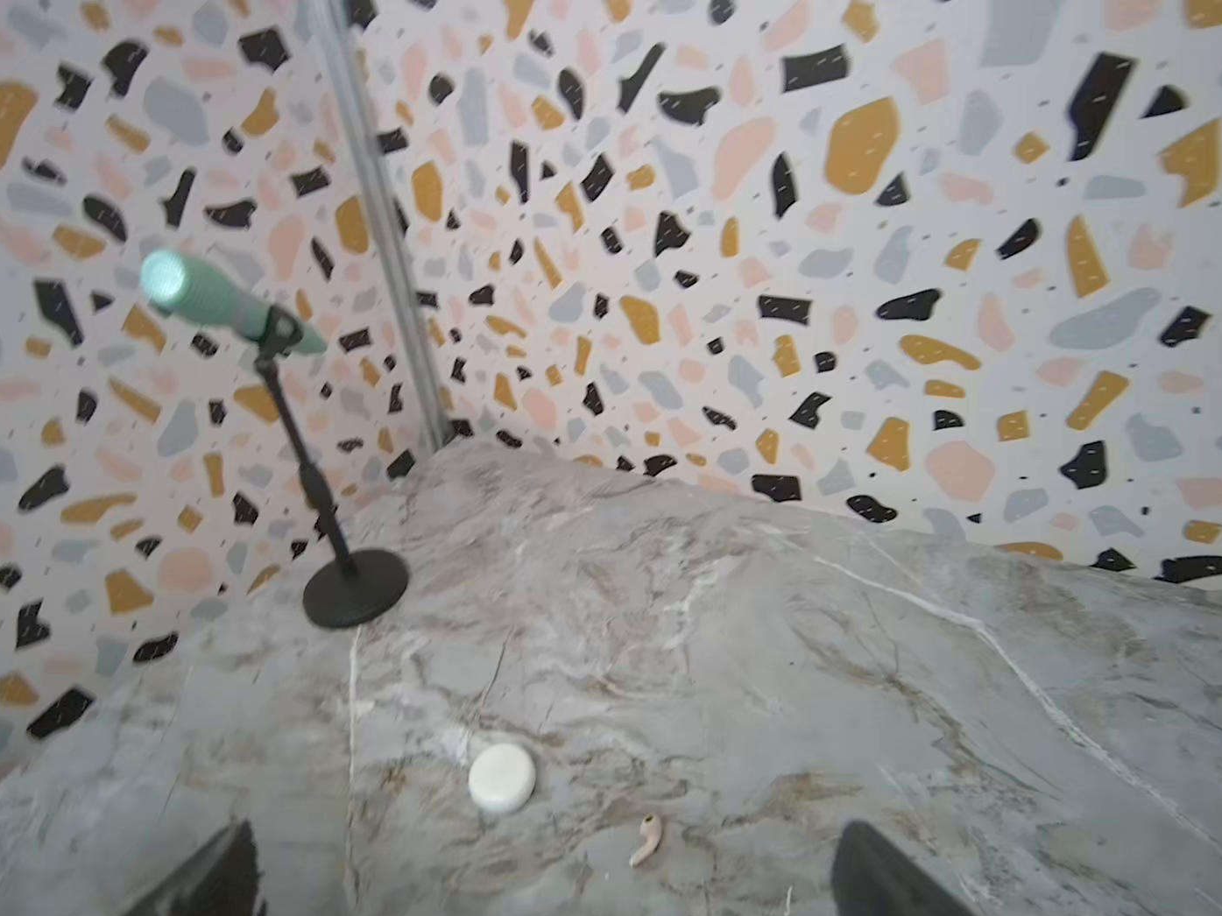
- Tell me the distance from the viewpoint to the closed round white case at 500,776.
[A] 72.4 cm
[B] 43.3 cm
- [B] 43.3 cm
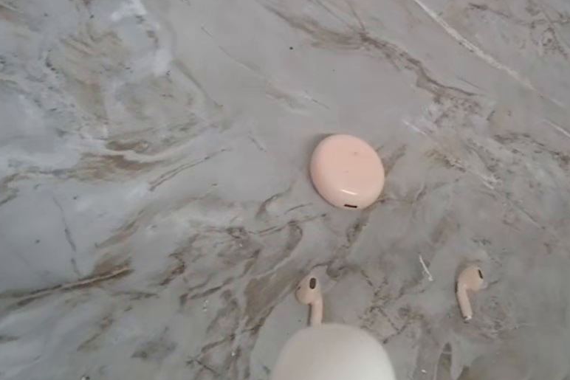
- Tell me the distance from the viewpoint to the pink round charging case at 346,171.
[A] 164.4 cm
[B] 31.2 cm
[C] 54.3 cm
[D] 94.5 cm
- [B] 31.2 cm
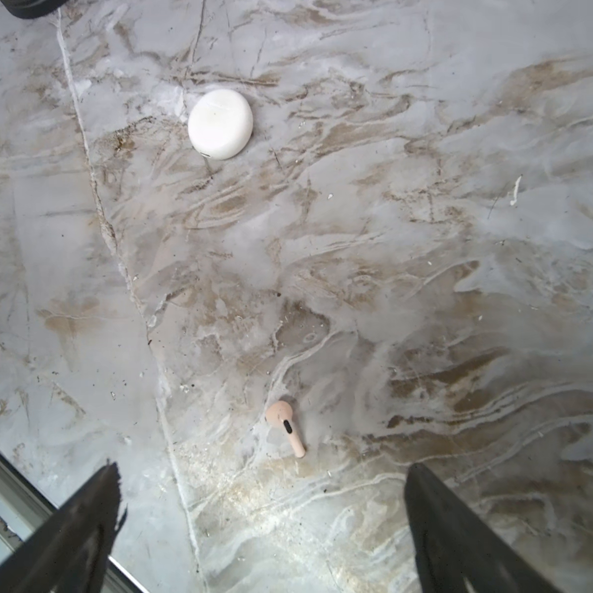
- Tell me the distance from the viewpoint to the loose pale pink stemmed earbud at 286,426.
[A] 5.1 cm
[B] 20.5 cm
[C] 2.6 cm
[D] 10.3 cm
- [B] 20.5 cm
